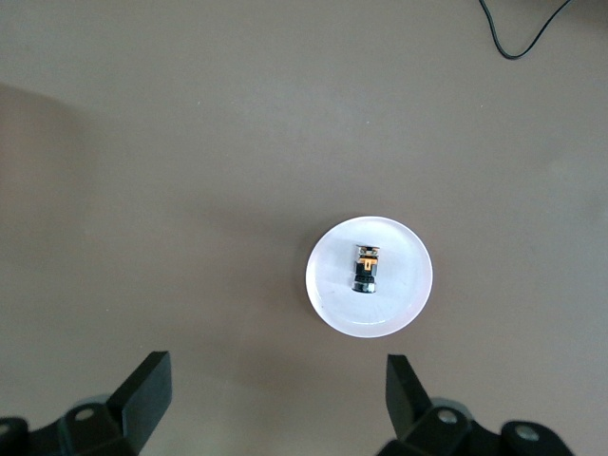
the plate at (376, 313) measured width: 183 millimeters
